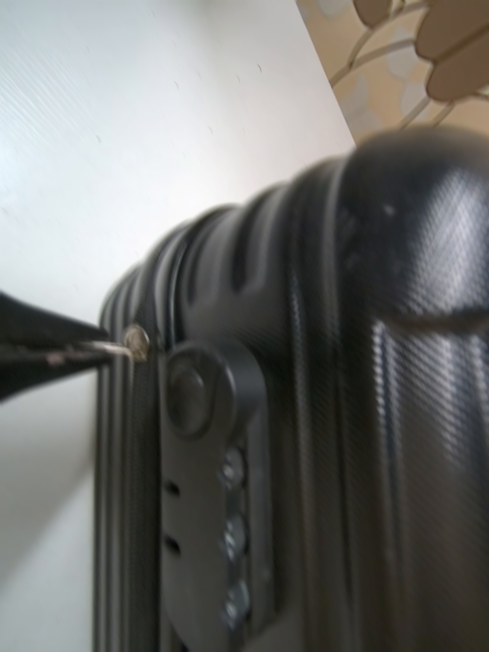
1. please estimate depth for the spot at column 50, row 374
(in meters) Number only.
0.068
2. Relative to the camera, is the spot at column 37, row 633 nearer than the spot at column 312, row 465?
Nope.
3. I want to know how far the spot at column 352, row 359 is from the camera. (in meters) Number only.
0.059
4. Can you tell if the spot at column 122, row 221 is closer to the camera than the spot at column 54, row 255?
Nope.
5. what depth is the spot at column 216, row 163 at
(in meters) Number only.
0.300
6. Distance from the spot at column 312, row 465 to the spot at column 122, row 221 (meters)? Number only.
0.225
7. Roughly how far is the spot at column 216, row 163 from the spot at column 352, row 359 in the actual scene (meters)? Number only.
0.305
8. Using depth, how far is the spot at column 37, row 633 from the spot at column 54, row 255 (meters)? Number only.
0.234
